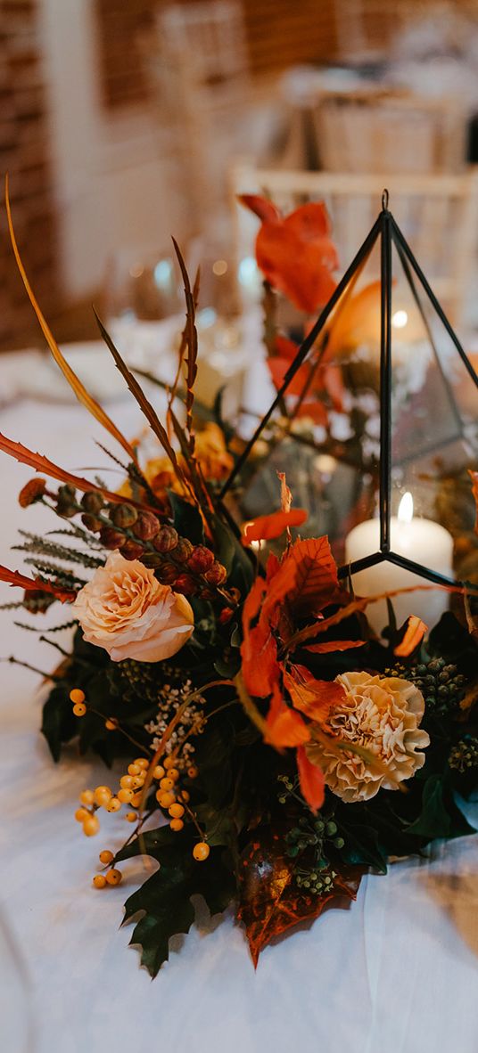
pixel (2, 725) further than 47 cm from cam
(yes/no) Yes
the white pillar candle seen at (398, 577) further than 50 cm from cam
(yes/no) Yes
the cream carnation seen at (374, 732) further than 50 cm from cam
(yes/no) Yes
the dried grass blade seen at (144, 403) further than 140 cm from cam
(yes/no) No
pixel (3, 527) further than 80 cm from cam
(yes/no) Yes
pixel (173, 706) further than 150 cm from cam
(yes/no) No
